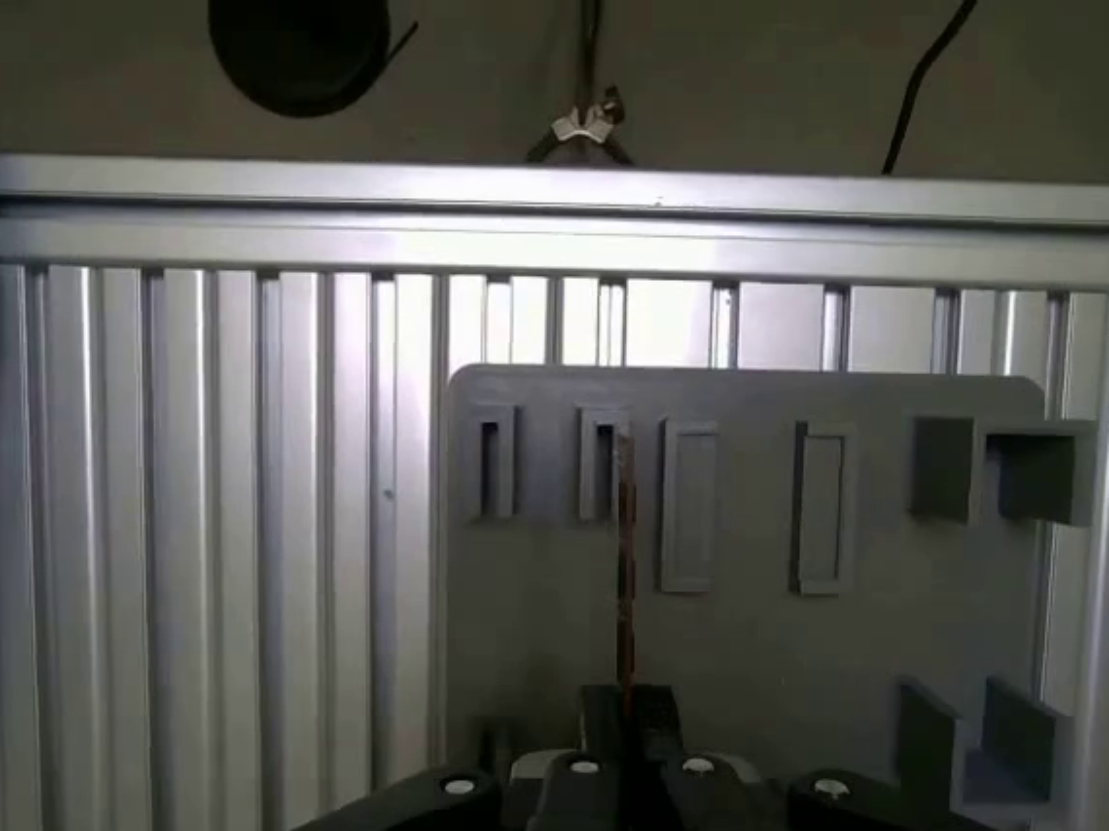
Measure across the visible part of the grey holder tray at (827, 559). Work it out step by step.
Physical size ≈ 20.9 cm
Opposite edges: (442, 539), (1033, 597)
Size in the image = √((1033 − 442)² + (597 − 539)²) = 594 px
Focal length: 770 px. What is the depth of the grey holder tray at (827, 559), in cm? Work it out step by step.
Depth = focal length × physical size ÷ size in the image = 770 × 20.9 ÷ 594 = 27.1 cm
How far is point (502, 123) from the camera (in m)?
1.049
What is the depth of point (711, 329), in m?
0.269
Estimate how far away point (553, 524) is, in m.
0.263
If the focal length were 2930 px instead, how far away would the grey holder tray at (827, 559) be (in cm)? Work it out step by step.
Depth = focal length × physical size ÷ size in the image = 2930 × 20.9 ÷ 594 = 103.1 cm
